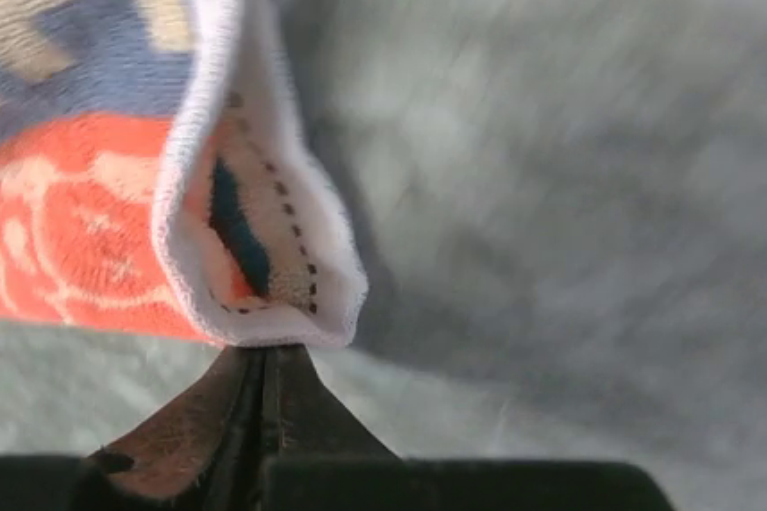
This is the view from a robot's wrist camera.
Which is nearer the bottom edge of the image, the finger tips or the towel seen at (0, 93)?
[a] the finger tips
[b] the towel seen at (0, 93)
[a] the finger tips
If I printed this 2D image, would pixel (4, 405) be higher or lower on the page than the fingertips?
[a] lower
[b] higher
[a] lower
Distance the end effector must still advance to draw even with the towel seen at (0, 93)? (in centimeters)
2.2 cm
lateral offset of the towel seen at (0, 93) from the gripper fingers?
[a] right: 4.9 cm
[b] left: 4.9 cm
[b] left: 4.9 cm
